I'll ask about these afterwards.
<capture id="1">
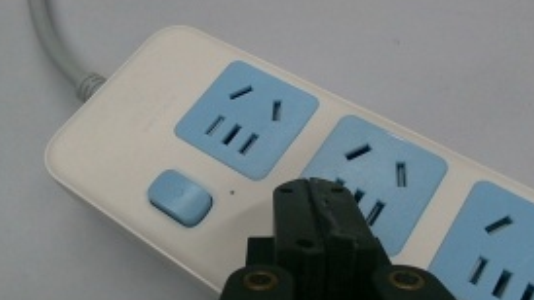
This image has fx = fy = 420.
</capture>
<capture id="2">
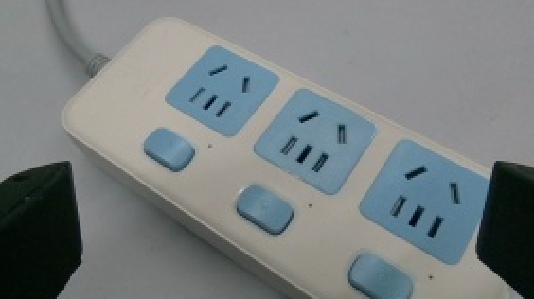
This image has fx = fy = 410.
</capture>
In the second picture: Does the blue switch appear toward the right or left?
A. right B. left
A
